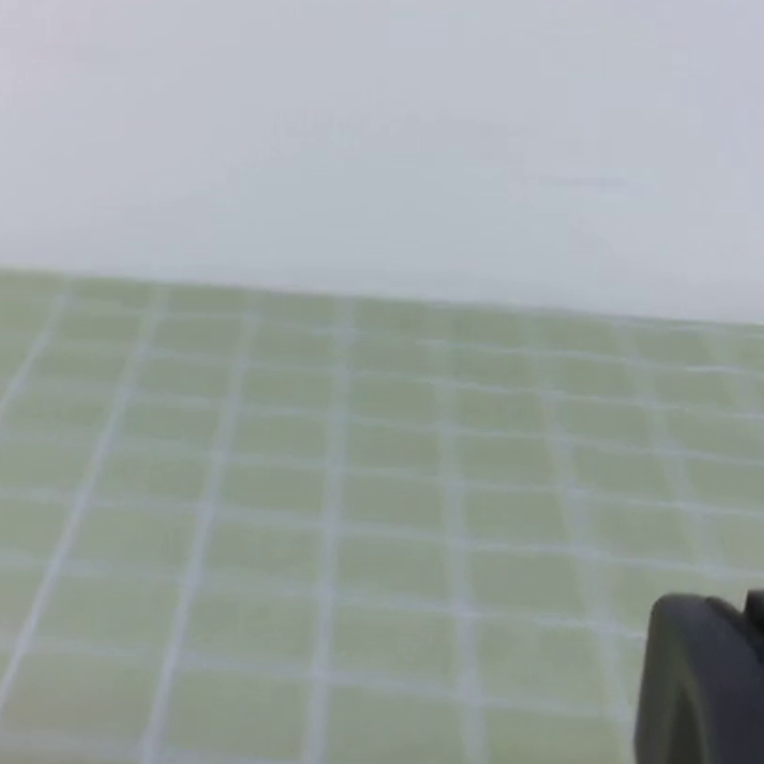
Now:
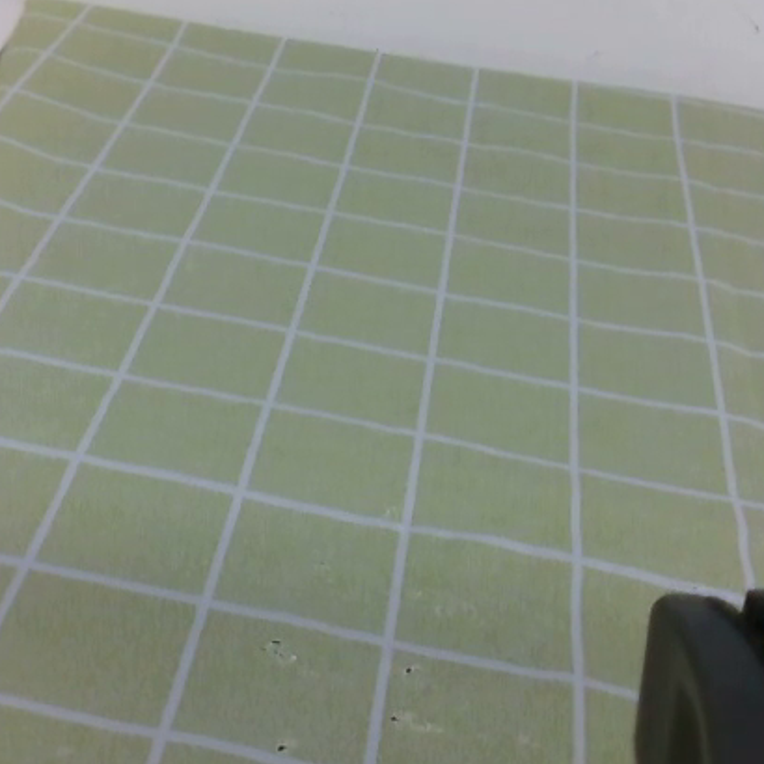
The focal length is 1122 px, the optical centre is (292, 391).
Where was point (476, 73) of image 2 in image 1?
[348, 298]
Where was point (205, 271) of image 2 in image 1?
[104, 524]
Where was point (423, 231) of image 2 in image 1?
[310, 456]
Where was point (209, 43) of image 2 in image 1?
[94, 293]
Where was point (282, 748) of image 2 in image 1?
out of view
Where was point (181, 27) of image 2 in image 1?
[66, 282]
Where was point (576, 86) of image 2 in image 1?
[438, 296]
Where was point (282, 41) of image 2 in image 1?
[163, 283]
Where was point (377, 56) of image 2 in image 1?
[253, 287]
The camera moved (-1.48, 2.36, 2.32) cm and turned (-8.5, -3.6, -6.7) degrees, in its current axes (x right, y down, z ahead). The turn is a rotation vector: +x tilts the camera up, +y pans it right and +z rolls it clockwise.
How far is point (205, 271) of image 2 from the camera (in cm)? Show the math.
In image 1: (104, 524)
Lens distortion: small
Corrected for the turn = (104, 524) rotated by (8.5, 3.6, 6.7) degrees = (172, 338)
Disparity in y = 338 - 271 = 67 px
Pixels from centre = 338 - 391 = -53 px
Depth = (focal length * move down - pixels from centre * move ahead) / disparity = (1122 * 2.36 - (-53) * 2.32) / 67 = (2647.92 - (-122.96)) / 67 = 2770.88 / 67 = 41.4 cm
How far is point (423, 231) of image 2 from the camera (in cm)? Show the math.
In image 1: (310, 456)
Lens distortion: small
Corrected for the turn = (310, 456) rotated by (8.5, 3.6, 6.7) degrees = (383, 295)
Disparity in y = 295 - 231 = 64 px
Pixels from centre = 295 - 391 = -96 px
Depth = (focal length * move down - pixels from centre * move ahead) / disparity = (1122 * 2.36 - (-96) * 2.32) / 64 = (2647.92 - (-222.72)) / 64 = 2870.64 / 64 = 44.9 cm
